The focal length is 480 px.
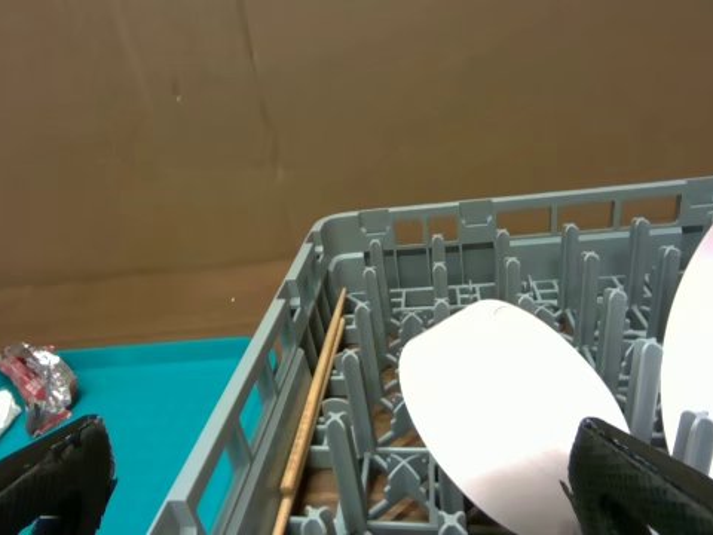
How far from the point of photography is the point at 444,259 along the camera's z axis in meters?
0.450

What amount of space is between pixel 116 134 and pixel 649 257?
23.30 inches

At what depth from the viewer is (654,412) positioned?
10.15 inches

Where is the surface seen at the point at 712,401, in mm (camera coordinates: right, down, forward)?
(177, 67, 245)

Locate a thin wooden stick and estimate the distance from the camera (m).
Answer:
(314, 403), 0.331 m

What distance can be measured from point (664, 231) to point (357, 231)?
0.264m

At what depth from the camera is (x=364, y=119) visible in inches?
21.84

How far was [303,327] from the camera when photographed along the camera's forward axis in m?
0.358

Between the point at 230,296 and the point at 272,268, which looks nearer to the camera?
the point at 230,296

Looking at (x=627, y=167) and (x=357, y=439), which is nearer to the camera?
(x=357, y=439)

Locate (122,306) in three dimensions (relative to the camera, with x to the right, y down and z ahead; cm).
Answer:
(-29.2, 4.9, 58.9)

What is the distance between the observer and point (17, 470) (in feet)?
0.225

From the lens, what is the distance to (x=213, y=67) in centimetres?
54.0

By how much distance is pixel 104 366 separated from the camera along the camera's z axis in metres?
0.462

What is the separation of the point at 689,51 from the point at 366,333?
0.455 m

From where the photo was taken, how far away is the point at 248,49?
0.529 m

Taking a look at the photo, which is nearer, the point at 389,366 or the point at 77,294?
the point at 389,366

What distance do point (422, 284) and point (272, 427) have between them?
235 millimetres
